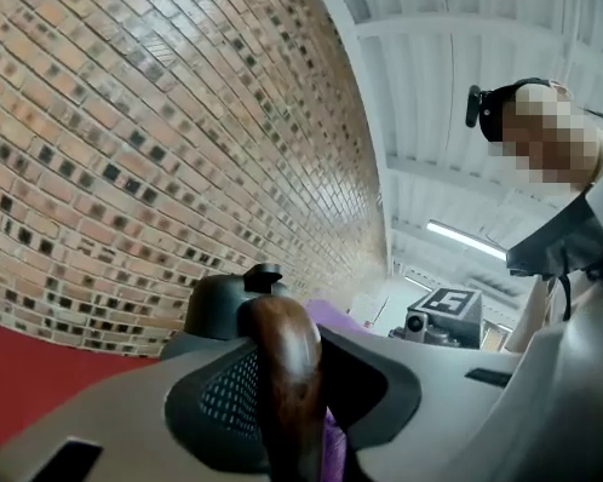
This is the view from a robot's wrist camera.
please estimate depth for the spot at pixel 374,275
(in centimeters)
That's 404.4 centimeters.

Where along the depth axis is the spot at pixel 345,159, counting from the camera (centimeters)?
I'd estimate 123.1 centimeters.

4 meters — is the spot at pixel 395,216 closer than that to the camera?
yes

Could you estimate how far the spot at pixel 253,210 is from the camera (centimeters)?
Approximately 80.9 centimeters.

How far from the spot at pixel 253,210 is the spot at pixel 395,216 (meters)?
My estimate is 3.337 meters.

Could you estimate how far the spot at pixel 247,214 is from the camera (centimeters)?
Around 79.4 centimeters.

